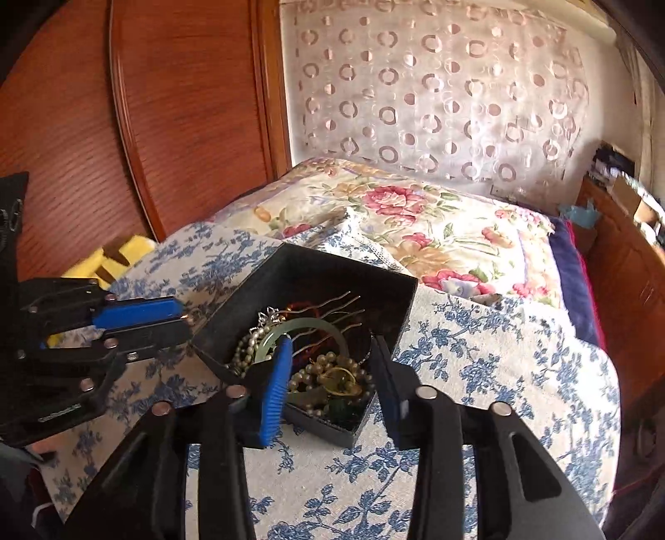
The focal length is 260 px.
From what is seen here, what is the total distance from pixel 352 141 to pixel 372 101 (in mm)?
389

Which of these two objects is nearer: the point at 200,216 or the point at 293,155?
the point at 200,216

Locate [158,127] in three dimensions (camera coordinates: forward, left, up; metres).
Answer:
(0.616, 0.597, 0.528)

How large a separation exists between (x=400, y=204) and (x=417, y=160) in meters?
1.013

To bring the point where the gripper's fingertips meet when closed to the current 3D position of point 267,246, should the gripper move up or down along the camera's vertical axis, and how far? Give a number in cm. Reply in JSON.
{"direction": "up", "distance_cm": 8.0}

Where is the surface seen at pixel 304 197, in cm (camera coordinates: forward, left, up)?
(102.1, 11.1, 34.3)

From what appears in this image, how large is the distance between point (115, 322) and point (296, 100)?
2288 millimetres

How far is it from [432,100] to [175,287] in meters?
1.906

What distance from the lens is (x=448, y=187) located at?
1.751 meters

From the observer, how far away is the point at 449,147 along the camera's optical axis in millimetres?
1550

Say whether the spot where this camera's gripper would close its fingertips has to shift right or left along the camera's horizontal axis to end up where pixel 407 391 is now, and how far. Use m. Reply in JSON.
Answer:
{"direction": "right", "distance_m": 0.024}

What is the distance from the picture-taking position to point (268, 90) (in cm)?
98.5

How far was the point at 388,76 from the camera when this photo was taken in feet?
4.516

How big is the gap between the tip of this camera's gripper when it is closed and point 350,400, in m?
0.049

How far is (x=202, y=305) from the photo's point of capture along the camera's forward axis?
0.845 ft

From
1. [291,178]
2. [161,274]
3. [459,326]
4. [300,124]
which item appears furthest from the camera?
[300,124]

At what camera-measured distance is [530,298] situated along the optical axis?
585mm

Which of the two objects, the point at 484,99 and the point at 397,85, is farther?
the point at 397,85

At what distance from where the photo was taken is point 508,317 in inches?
8.58

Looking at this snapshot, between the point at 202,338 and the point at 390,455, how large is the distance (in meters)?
0.158

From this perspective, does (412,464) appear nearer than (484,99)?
Yes

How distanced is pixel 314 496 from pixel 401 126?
203.9 cm

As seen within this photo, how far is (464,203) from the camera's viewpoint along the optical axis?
100.6 cm

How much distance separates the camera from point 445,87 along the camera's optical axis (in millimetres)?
1261

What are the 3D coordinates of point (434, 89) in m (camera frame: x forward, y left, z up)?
(1.306, -0.719, 1.324)

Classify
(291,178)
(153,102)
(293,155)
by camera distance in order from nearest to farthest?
(153,102) → (291,178) → (293,155)

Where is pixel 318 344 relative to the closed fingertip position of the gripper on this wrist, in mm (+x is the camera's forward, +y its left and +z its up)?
(69, 12, -15)
